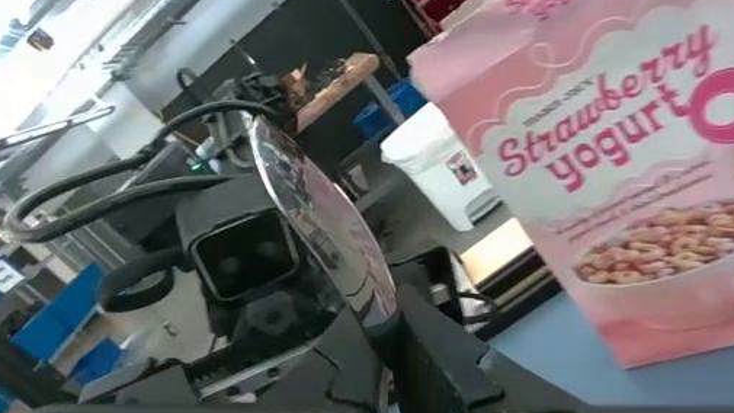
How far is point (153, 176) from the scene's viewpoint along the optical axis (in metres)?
0.25

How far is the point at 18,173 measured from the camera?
4.48m

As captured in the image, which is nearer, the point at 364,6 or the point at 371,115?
the point at 371,115

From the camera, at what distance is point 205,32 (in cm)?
461.6

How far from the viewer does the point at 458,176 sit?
2392 millimetres

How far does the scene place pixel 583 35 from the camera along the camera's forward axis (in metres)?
0.27

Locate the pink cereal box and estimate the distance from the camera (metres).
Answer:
[625,151], 0.298 metres

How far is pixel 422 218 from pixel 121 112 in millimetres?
3764

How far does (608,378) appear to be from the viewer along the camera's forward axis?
396 mm

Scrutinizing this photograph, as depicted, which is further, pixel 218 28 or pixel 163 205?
pixel 218 28

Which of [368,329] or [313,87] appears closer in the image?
[368,329]

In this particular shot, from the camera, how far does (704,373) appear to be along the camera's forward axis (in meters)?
0.35

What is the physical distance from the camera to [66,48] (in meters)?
4.11

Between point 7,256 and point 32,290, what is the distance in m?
0.35

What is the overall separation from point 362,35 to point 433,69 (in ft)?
13.97

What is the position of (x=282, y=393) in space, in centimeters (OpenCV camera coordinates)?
(-1.1, 2.4, 6.0)

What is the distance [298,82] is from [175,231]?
285.8cm

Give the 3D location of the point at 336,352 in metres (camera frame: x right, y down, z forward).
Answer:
(-0.005, 0.022, 0.071)
